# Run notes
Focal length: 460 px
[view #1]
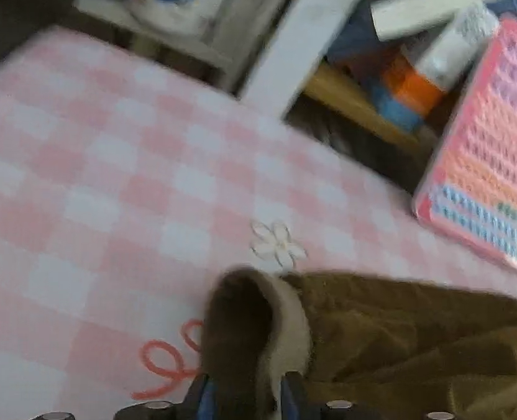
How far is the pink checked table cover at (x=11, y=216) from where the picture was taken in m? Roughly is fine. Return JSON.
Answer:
{"answer_m": 0.19}
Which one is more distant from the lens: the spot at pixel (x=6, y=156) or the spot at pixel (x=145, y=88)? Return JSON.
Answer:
{"answer": "spot at pixel (x=145, y=88)"}
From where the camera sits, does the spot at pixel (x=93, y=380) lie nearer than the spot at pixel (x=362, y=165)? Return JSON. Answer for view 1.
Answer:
{"answer": true}
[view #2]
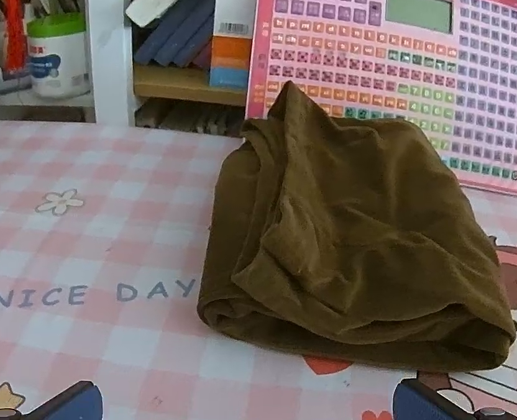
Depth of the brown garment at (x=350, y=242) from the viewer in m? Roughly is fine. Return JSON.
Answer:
{"answer_m": 0.25}
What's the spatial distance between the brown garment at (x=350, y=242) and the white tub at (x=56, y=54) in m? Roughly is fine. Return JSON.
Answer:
{"answer_m": 0.44}
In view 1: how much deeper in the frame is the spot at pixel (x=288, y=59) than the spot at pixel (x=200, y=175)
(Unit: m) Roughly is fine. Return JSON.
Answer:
{"answer_m": 0.08}
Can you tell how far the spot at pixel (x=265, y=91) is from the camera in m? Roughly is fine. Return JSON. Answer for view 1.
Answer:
{"answer_m": 0.38}
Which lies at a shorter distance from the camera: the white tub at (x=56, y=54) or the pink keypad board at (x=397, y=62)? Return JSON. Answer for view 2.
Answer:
{"answer": "pink keypad board"}
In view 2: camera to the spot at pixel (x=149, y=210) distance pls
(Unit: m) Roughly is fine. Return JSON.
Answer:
{"answer_m": 0.34}
